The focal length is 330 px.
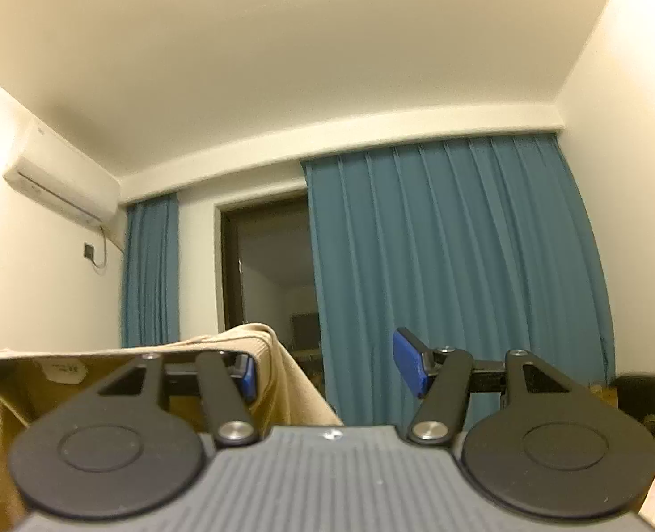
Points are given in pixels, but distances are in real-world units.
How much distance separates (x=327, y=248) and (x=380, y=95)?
0.94 metres

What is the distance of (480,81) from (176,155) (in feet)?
6.54

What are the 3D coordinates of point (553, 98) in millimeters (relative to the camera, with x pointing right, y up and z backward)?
(1530, 1124, -1647)

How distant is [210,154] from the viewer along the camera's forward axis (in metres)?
1.98

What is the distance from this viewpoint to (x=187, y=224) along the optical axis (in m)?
2.14

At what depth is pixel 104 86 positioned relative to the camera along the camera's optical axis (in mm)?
1265

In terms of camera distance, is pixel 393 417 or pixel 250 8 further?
pixel 393 417

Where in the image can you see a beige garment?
(279,381)

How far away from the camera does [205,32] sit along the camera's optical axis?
1.15m

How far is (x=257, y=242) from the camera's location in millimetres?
2171

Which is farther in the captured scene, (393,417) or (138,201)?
(138,201)

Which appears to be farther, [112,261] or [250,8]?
[112,261]

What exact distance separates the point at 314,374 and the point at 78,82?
2121mm

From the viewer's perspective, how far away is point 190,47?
1.21 m

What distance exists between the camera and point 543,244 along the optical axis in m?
1.63

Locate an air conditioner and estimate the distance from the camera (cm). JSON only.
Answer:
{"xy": [60, 191], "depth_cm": 136.9}

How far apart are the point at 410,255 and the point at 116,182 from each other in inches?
77.95

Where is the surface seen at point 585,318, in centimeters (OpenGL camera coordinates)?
(152.0, -32.2, -150.6)

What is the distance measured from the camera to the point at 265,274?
211.2cm
